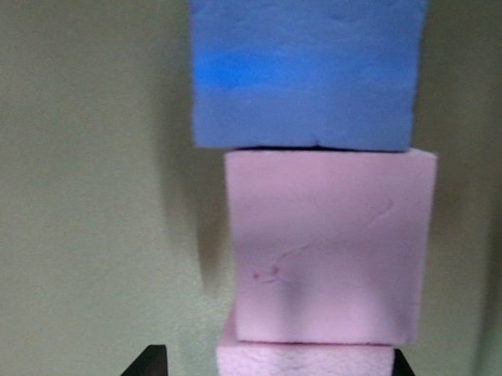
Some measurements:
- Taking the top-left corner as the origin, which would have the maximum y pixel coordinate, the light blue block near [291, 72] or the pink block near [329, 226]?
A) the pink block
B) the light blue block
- A
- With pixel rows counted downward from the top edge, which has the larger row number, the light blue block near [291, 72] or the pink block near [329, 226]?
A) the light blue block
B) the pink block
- B
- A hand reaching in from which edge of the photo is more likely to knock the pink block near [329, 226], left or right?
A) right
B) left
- A
